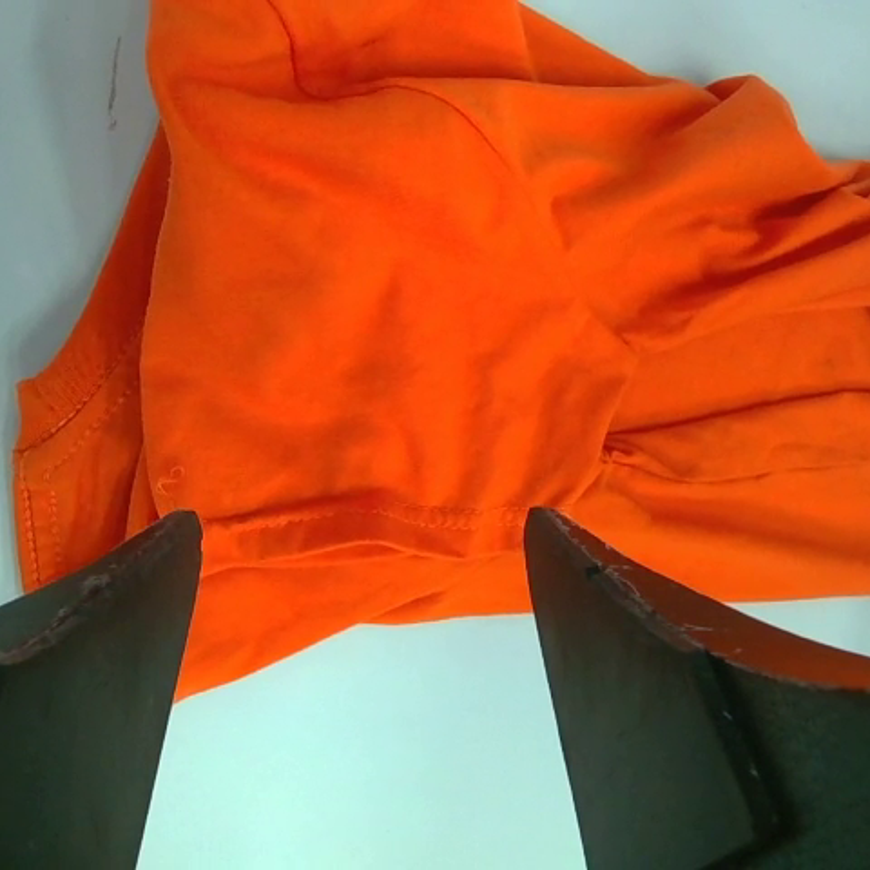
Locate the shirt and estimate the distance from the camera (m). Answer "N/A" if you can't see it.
<399, 309>, 0.225 m
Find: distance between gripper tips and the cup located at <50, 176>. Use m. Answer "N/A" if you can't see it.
N/A
